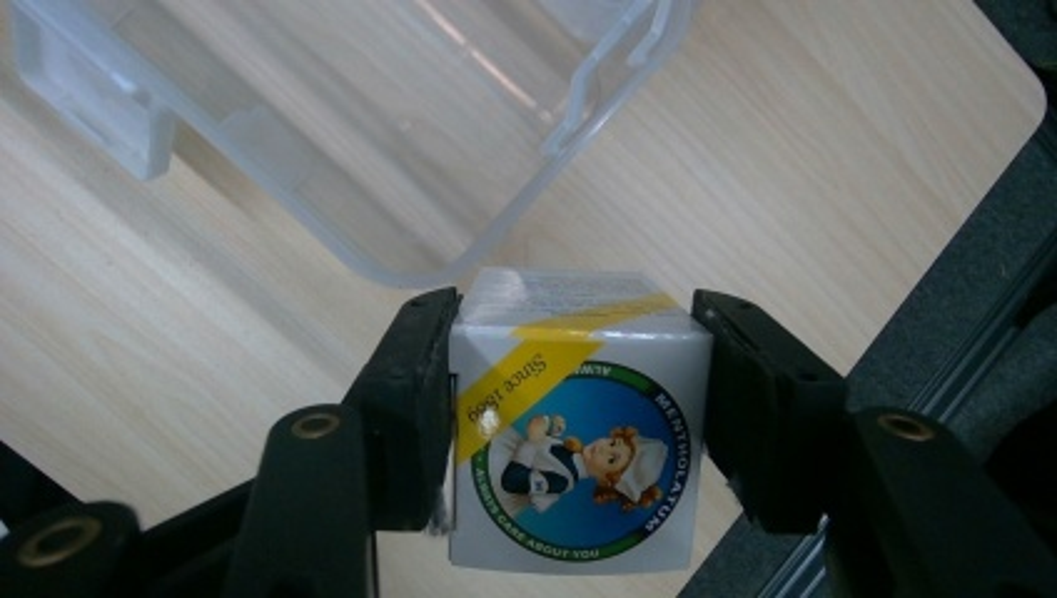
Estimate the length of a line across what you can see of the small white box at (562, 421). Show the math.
True span ~ 3.8 cm
Opposite edges: (457, 421), (701, 421)
Span in pixels = 701 - 457 = 244 px
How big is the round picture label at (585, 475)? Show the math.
True span ~ 3.4 cm
Opposite edges: (510, 537), (673, 403)
Span in pixels = sqrt((673 - 510)**2 + (537 - 403)**2) = 211 px
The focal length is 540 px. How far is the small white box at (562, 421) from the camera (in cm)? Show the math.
Depth = focal length * true span / span in pixels = 540 * 3.8 / 244 = 8.4 cm
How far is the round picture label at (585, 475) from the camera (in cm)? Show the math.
Depth = focal length * true span / span in pixels = 540 * 3.4 / 211 = 8.7 cm
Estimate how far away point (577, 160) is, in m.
0.323
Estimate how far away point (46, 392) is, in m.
0.271
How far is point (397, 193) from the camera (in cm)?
30.3
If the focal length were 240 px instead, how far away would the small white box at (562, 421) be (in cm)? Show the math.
Depth = focal length * true span / span in pixels = 240 * 3.8 / 244 = 3.7 cm
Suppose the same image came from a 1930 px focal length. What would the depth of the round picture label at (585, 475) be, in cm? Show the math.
Depth = focal length * true span / span in pixels = 1930 * 3.4 / 211 = 31.1 cm
